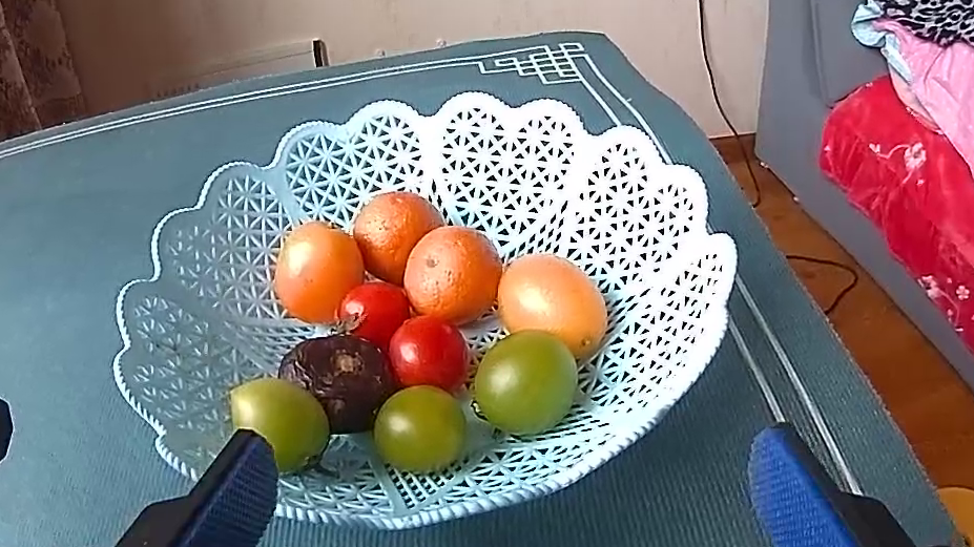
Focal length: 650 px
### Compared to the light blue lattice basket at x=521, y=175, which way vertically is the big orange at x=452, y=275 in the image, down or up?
Down

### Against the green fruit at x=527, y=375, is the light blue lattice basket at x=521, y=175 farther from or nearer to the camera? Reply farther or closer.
Farther

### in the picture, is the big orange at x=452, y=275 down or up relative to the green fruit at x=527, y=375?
Up

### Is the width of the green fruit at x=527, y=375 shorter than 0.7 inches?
No

